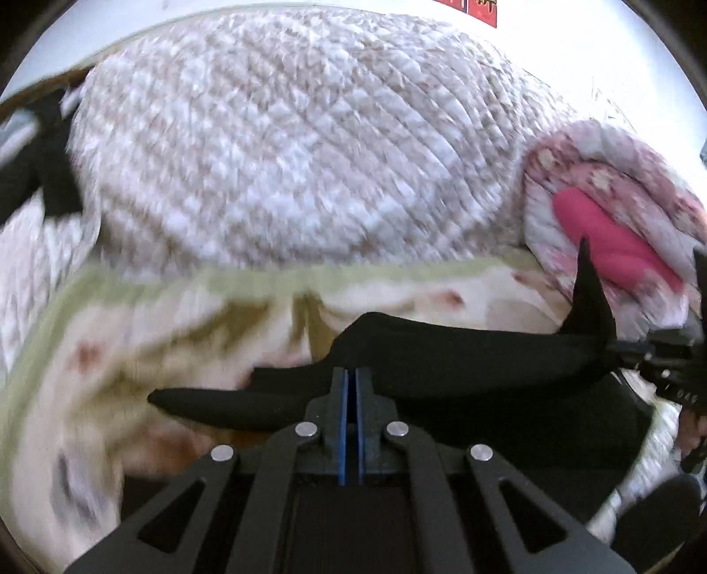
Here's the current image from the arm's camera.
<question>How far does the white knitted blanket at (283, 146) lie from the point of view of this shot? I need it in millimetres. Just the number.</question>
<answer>356</answer>
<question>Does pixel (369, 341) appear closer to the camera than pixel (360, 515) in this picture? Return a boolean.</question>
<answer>false</answer>
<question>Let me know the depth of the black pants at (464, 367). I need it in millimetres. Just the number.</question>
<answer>135</answer>
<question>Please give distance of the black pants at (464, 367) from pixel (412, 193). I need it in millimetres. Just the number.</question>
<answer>350</answer>
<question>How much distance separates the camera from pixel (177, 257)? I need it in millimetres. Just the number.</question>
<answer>366</answer>
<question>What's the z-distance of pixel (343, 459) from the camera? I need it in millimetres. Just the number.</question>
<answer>71</answer>
